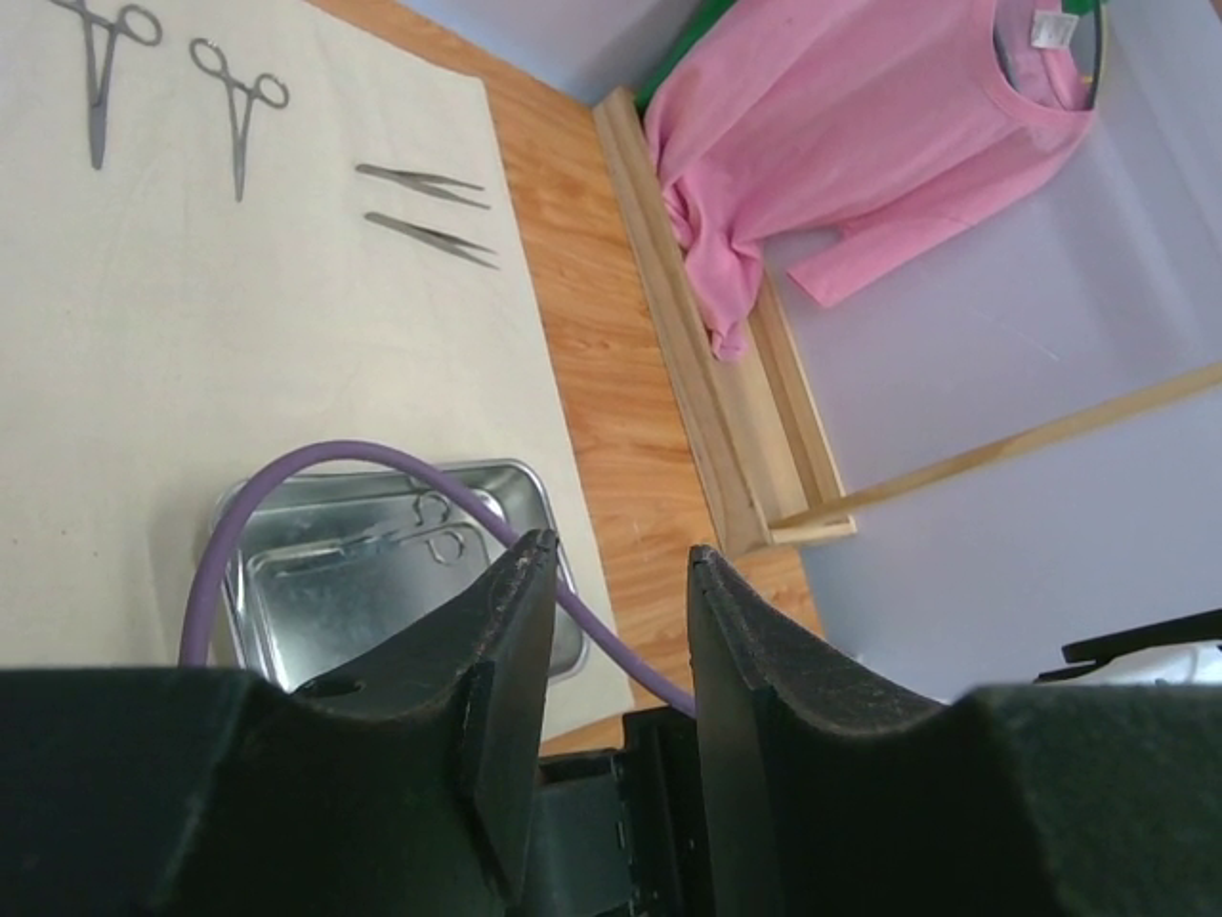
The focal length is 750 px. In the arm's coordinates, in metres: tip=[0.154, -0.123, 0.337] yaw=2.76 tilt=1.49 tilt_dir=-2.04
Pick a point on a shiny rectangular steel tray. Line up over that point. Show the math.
Shiny rectangular steel tray: at (346, 558)
Spot straight below the gripper: (111, 763)
Error right in the picture ≈ 0.086 m
Error up in the picture ≈ 0.136 m
Picture right, in the arm's axes = (cos(yaw), sin(yaw)) = (cos(2.76), sin(2.76)) = (-0.928, 0.372)
Picture up, in the arm's axes = (-sin(yaw), cos(yaw)) = (-0.372, -0.928)
Move = error right · picture right + error up · picture up = 0.086 · (-0.928, 0.372) + 0.136 · (-0.372, -0.928) = (-0.130, -0.094) m
New position = tip + move = (0.154, -0.123) + (-0.130, -0.094) = (0.024, -0.217) m
Distance to move = √((-0.130)² + (-0.094)²) = 0.160 m
Lined up before moving (within 0.02 m)? 0.160 ≥ 0.02, so no
